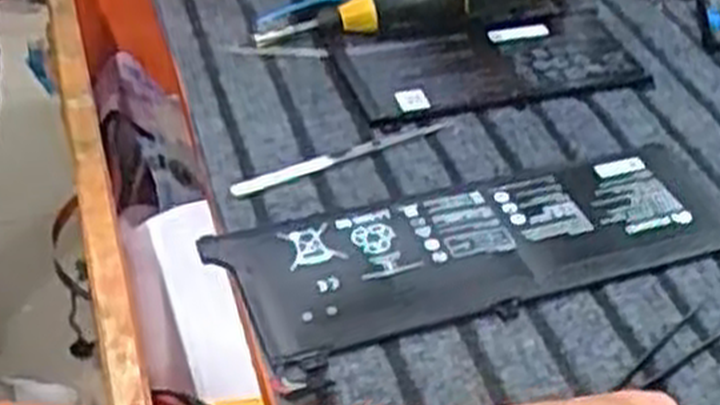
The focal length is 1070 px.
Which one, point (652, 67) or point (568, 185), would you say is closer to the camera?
point (568, 185)

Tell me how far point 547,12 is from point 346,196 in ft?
0.79

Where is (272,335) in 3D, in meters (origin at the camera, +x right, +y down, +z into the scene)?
(-0.038, 0.058, 0.475)

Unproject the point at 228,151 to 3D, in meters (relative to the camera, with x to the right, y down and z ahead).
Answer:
(-0.072, -0.028, 0.590)

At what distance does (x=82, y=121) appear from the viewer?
62.0 cm

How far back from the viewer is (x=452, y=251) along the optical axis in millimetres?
520

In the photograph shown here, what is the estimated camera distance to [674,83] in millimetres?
658

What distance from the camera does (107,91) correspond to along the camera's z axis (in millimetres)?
864

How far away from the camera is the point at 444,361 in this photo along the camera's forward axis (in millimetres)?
476

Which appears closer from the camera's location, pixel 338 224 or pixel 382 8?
pixel 338 224

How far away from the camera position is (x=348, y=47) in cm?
66.6

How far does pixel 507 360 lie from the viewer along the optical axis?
475mm

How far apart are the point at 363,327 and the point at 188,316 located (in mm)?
177

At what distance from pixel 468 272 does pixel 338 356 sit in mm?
80

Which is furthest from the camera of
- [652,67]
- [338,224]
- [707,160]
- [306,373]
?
[652,67]

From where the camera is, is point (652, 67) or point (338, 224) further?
point (652, 67)

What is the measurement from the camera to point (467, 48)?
67.7 centimetres

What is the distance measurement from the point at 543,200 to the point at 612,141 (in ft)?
0.26

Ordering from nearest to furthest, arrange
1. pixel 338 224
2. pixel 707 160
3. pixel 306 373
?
pixel 306 373
pixel 338 224
pixel 707 160

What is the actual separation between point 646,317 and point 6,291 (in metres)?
1.41

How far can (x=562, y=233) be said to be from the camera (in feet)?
1.75

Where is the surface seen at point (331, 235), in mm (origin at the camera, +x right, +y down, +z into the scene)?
(-14, 16, 526)

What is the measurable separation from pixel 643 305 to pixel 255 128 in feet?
0.77
